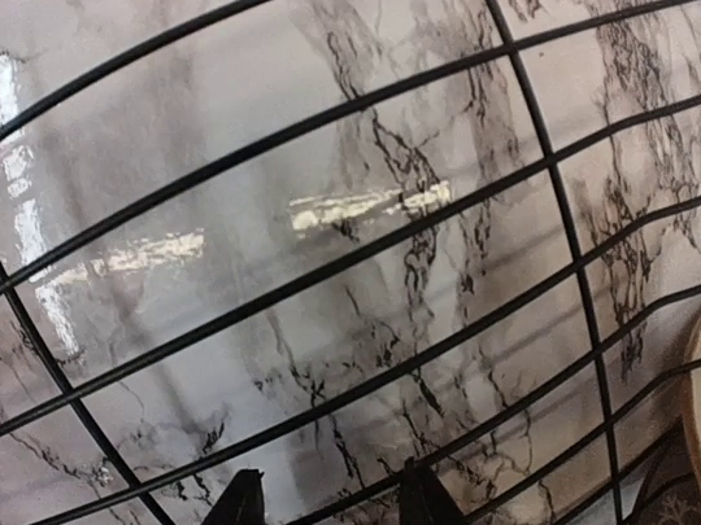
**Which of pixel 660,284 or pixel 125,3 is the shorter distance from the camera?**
pixel 125,3

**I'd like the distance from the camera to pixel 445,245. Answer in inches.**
4.4 inches

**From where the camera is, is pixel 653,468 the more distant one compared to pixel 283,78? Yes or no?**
yes

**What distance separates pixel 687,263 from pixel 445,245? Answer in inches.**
4.1 inches

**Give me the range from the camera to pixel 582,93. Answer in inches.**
4.5 inches

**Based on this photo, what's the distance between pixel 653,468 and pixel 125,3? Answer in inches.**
9.2 inches

